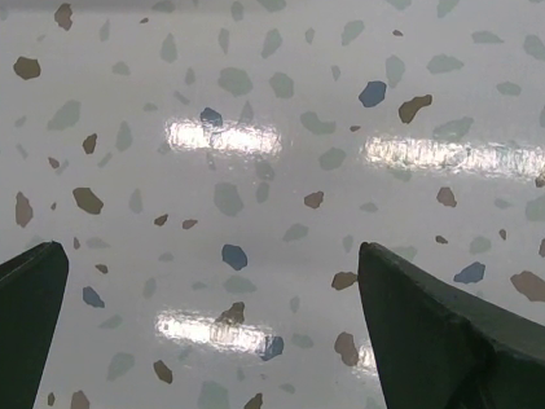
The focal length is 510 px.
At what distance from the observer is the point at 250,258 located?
275mm

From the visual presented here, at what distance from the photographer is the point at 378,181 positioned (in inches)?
10.53

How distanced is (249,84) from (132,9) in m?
0.085

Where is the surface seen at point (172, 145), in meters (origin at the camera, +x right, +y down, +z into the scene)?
(-0.057, -0.033, 0.282)

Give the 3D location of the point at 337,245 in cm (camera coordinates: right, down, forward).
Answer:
(3.3, 2.1, 27.0)

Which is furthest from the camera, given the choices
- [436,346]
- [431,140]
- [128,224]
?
[128,224]

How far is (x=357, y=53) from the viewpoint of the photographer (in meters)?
0.269

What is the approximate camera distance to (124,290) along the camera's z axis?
0.284 meters

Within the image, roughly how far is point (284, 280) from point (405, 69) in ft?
0.422

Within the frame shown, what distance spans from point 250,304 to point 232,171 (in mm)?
73

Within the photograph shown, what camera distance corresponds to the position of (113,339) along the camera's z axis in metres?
0.285

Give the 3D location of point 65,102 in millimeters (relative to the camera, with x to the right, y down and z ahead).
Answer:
(-124, -61, 291)

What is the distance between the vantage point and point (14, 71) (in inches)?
11.63

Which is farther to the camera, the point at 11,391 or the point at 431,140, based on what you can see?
the point at 431,140

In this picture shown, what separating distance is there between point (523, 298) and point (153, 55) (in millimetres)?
235

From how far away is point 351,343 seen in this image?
0.880ft

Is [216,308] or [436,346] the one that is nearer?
[436,346]

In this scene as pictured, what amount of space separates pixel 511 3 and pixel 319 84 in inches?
4.18

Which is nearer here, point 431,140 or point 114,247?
point 431,140

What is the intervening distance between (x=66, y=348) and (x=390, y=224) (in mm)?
195

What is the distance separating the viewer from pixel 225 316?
277 millimetres

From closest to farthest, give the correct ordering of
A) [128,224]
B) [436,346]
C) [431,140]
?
[436,346] → [431,140] → [128,224]

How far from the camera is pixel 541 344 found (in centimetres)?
8.0
